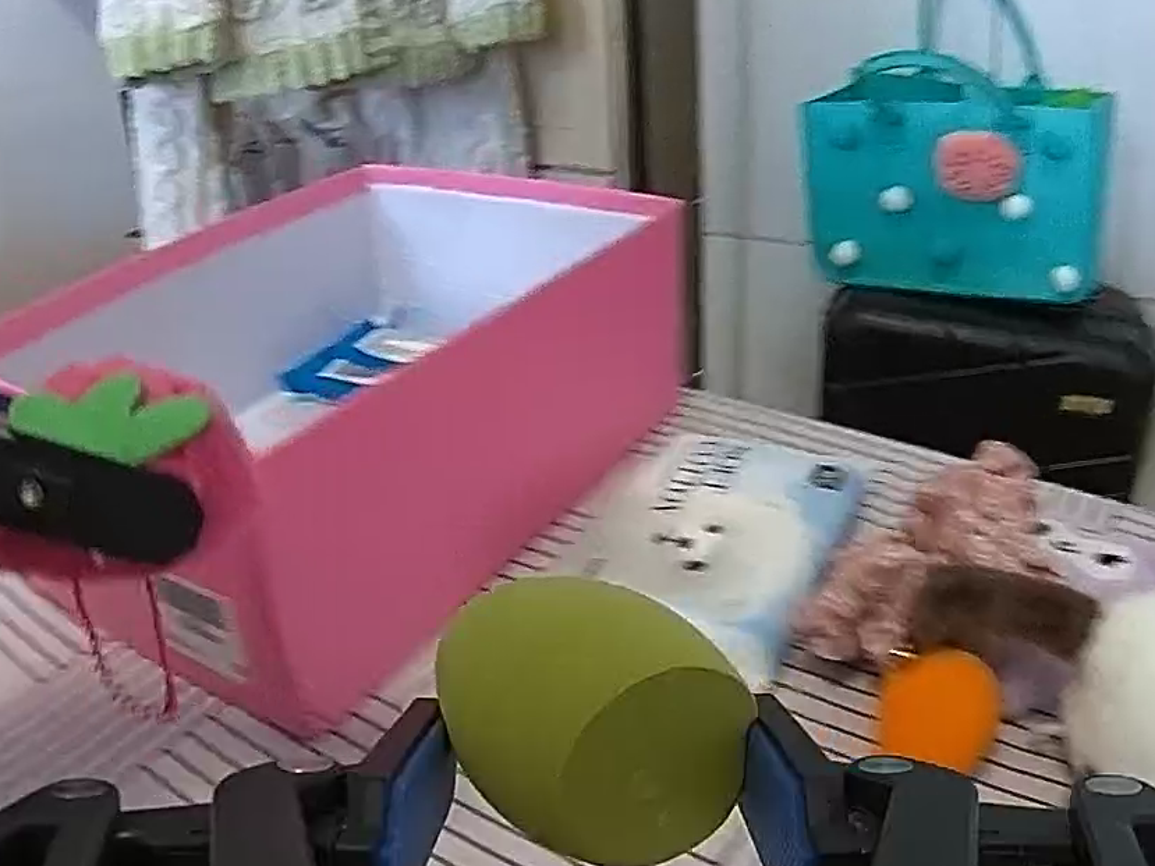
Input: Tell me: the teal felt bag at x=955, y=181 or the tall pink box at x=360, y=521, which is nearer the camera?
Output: The tall pink box is closer to the camera.
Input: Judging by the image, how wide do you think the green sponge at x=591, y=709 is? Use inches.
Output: Somewhere near 1.8 in.
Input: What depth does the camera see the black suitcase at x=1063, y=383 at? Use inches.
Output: The black suitcase at x=1063, y=383 sits about 36.6 in away.
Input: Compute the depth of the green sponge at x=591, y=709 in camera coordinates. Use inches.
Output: About 4.9 in from the camera.
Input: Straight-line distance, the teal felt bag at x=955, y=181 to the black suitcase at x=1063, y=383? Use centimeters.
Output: Around 22.1 cm.
